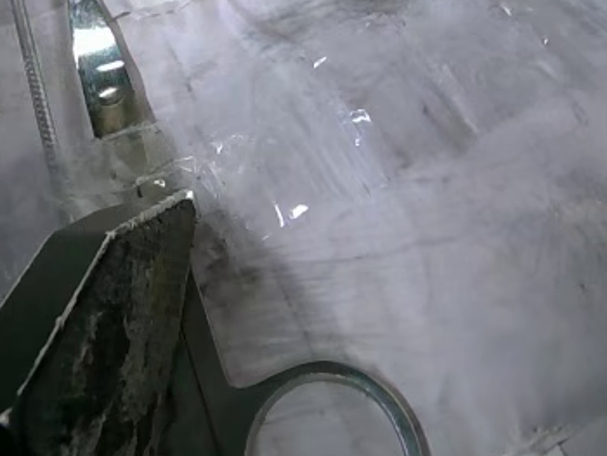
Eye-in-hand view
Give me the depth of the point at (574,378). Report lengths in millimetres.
92

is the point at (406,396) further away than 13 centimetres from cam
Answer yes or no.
no

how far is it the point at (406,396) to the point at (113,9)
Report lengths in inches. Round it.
4

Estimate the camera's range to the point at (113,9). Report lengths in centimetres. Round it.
15

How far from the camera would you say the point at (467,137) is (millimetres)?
114

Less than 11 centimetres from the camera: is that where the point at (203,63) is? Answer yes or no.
no

